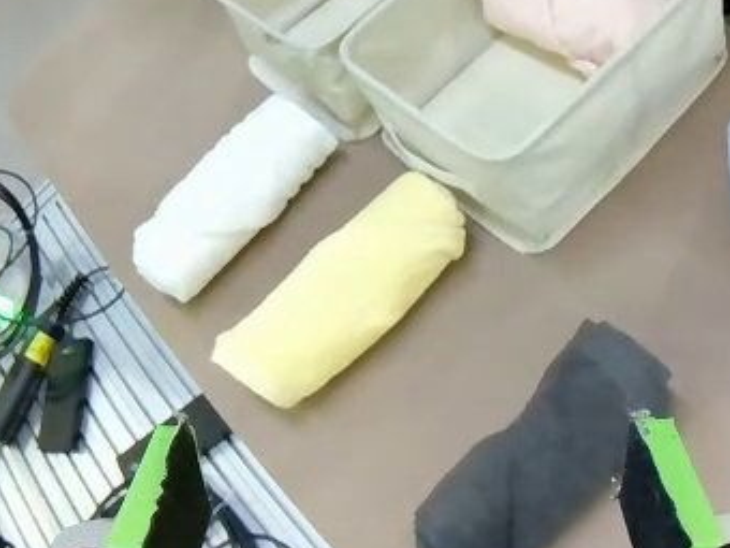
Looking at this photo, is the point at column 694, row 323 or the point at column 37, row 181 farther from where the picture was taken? It's the point at column 37, row 181.
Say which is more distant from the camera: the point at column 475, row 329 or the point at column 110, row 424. The point at column 110, row 424, I'd say.
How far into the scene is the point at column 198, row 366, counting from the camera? Roughly 72.0 centimetres.
